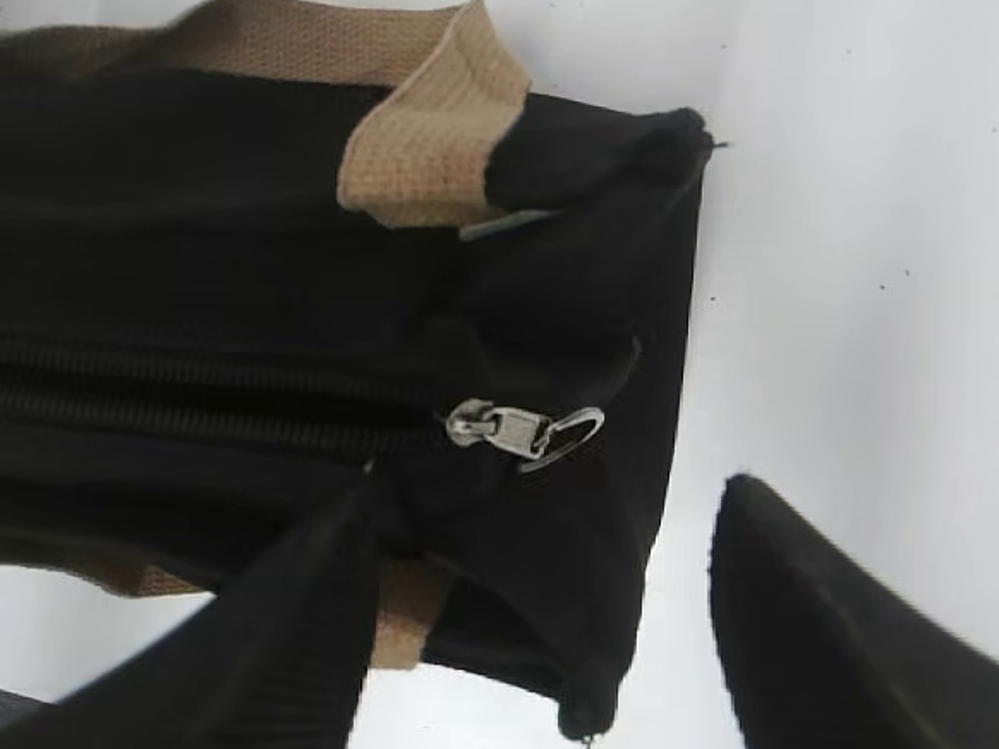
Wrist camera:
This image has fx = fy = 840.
Question: The zipper at 524,428 sideways from the fingers: how far? [millimetres] Leave out the unit. Count left as positive.
Answer: 3

Question: what's the forward distance to the zipper at 524,428 from the fingertips along the gripper's axis
[millimetres] Leave out the unit.
Answer: 42

